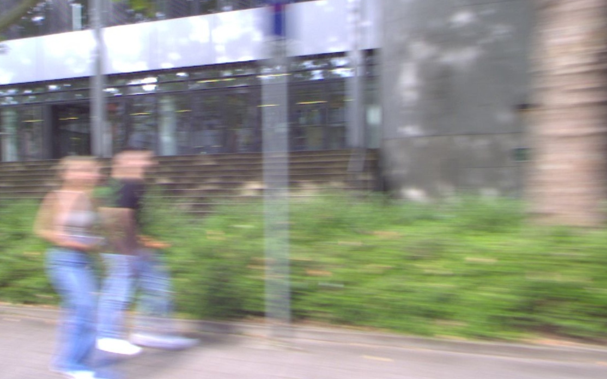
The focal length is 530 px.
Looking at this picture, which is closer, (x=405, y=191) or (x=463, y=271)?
(x=463, y=271)

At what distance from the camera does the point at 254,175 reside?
1291cm

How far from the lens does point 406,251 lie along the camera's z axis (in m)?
5.40

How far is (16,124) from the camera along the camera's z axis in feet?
70.5

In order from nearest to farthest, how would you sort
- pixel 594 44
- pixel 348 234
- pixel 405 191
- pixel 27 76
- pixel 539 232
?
pixel 594 44 → pixel 539 232 → pixel 348 234 → pixel 405 191 → pixel 27 76

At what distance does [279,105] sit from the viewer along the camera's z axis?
1188 inches

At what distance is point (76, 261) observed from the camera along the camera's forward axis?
3799 millimetres

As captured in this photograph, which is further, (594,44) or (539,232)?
(539,232)

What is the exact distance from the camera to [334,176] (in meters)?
12.4

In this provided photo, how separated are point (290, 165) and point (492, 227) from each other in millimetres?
7753

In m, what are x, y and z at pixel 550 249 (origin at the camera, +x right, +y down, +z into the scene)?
(2.08, 0.50, 4.96)

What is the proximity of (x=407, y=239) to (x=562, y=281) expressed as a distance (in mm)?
1446

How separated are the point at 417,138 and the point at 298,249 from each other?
302 inches

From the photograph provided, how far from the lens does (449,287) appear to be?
211 inches

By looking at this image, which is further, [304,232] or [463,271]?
[304,232]

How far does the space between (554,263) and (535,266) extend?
19cm

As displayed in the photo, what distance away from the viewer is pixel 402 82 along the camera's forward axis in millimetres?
12975

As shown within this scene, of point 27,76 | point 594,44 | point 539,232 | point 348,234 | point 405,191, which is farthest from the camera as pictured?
point 27,76

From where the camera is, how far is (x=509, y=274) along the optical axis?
4.85m

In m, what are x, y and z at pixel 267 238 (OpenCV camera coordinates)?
(-0.44, 0.56, 6.34)

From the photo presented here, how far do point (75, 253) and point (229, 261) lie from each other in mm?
2332

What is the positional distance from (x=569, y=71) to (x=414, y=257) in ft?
6.71

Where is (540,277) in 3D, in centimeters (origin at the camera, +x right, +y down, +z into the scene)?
(188, 69, 468)
